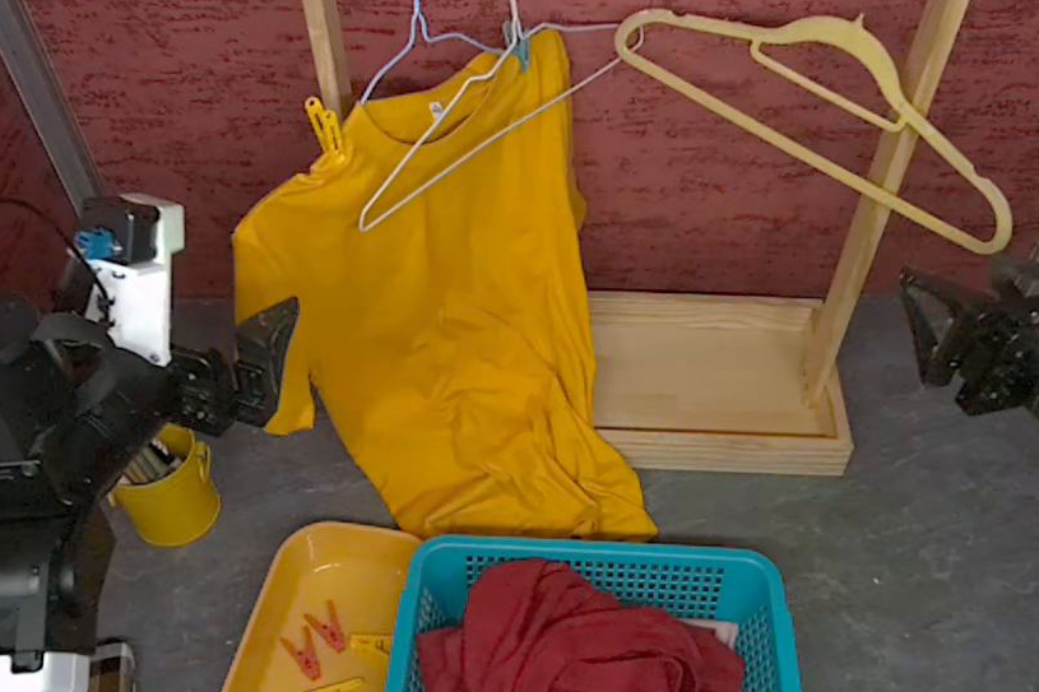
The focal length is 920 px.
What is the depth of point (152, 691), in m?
0.897
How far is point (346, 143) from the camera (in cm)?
75.1
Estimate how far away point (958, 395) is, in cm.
55.4
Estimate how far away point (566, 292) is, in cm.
103.0
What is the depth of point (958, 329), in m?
0.532
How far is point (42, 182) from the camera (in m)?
1.045
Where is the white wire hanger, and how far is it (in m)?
(365, 224), 0.781 m
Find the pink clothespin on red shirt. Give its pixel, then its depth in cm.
(333, 632), 92.4 cm
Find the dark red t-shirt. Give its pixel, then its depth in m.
(542, 674), 0.765 m
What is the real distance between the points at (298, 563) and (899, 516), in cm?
65.9
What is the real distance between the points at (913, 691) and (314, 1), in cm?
83.8
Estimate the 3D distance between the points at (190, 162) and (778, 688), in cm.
86.4
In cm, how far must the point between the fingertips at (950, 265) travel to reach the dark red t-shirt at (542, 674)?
44.5
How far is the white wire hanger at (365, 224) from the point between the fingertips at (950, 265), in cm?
45.7
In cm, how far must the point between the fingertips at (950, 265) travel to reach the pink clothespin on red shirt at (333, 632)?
65.8
